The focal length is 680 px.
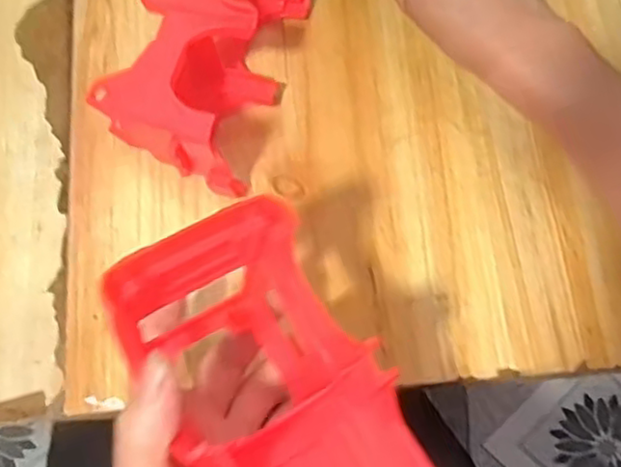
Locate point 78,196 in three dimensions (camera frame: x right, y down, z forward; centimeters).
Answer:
(-14.1, -2.3, 40.4)

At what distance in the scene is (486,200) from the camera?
0.423 m

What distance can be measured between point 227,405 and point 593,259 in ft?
0.772

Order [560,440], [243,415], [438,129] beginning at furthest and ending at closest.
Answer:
[560,440], [438,129], [243,415]

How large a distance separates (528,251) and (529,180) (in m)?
0.046

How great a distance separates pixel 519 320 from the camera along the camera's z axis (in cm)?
40.1

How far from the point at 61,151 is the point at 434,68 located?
246 mm

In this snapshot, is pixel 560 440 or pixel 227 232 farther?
pixel 560 440

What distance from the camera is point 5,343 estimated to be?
374mm

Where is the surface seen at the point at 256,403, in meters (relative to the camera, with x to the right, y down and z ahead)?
(-0.026, 0.080, 0.322)

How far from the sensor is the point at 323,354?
0.290 meters

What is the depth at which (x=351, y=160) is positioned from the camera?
0.424 meters

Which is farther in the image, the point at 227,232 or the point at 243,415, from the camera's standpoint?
the point at 243,415

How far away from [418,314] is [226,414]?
0.437ft

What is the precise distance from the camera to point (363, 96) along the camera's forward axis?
439mm

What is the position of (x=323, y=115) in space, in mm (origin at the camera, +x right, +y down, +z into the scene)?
(8, -75, 432)

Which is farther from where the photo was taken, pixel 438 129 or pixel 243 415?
pixel 438 129

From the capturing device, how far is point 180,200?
40.9 cm

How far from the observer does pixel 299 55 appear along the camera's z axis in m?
0.446

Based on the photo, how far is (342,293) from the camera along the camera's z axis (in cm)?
39.5

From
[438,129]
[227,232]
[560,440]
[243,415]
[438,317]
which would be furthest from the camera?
[560,440]

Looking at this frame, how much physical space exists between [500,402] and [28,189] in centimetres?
70.3

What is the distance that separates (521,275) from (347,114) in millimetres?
143
